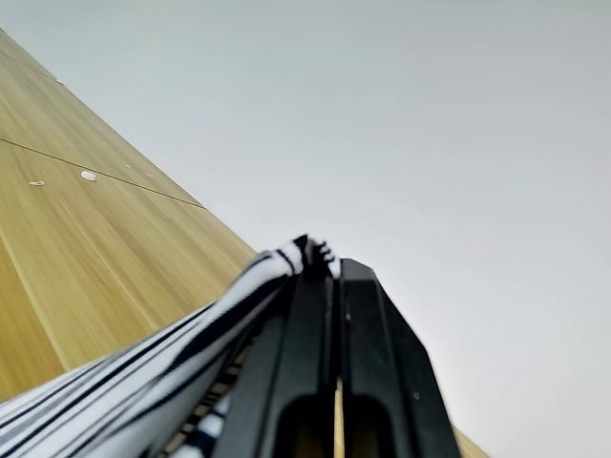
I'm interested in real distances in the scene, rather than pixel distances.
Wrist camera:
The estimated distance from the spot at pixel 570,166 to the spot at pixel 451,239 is 24.4 cm.
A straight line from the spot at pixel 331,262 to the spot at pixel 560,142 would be 68.9 cm long.
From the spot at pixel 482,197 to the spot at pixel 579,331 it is 29.5 cm.
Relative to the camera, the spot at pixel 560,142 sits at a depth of 54.3 cm.
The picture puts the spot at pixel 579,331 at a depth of 51.4 cm.
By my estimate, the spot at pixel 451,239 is 59.9 cm from the camera.
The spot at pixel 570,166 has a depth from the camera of 53.5 cm.
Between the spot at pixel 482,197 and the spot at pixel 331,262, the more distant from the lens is the spot at pixel 482,197.
